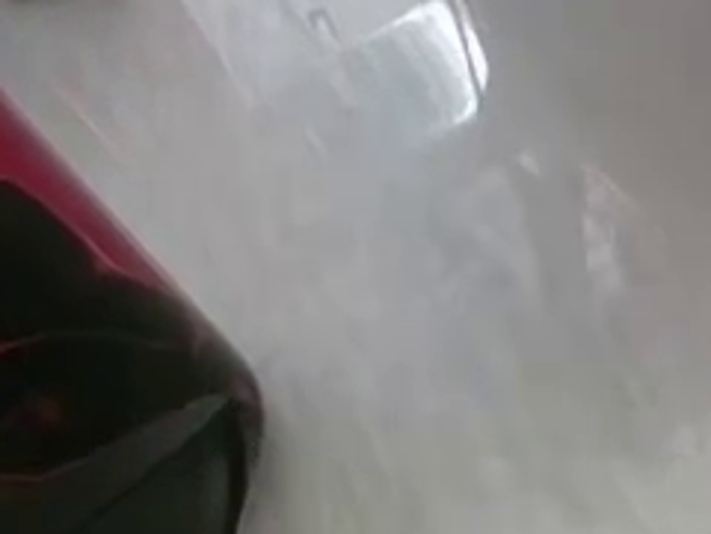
Farther one, the surface at (x=99, y=310) or the surface at (x=599, y=176)? the surface at (x=599, y=176)
Based on this photo, what's the distance between the surface at (x=117, y=268) and the surface at (x=99, y=164)? About 14.4 cm.
What's the 3D distance the surface at (x=72, y=221) to the surface at (x=623, y=102)? roughly 14.2 cm
Say the depth of the surface at (x=321, y=232). That's 25.5 cm.
Kindly provide the distance between the surface at (x=321, y=232) and the surface at (x=599, y=176). That's roughly 7.4 cm.
Looking at this photo, is the surface at (x=623, y=102) or the surface at (x=72, y=221) farther from where the picture was taken? The surface at (x=623, y=102) is the farther one.
Give the depth of the surface at (x=117, y=268) relative to the camera. The depth is 17.3 cm.
